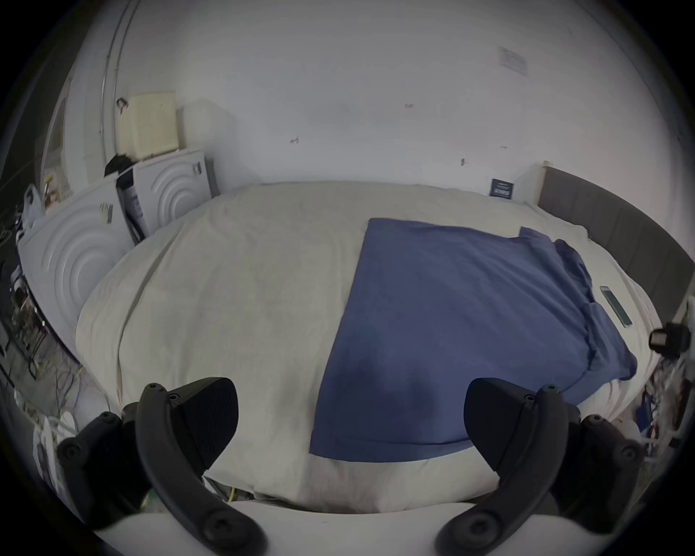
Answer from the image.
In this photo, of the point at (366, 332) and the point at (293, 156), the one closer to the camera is the point at (366, 332).
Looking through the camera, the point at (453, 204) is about 724 mm away.
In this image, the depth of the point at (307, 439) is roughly 159 mm.
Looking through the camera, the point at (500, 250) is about 415 mm away.
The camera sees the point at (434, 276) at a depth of 352 mm.
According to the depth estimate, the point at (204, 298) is 310 mm from the camera.
